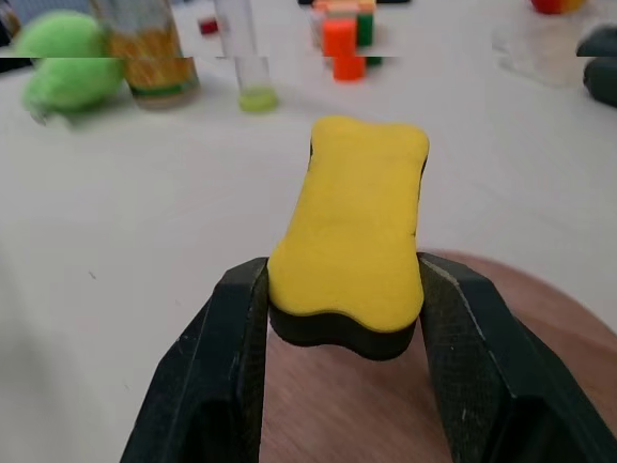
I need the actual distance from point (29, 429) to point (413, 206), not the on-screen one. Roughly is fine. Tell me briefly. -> Looks like 16 cm.
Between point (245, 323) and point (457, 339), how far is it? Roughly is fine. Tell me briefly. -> Straight line: 4 cm.
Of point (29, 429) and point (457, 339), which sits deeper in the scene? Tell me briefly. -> Point (29, 429) is more distant.
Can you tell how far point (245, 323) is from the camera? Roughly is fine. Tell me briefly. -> It's roughly 7 cm from the lens.
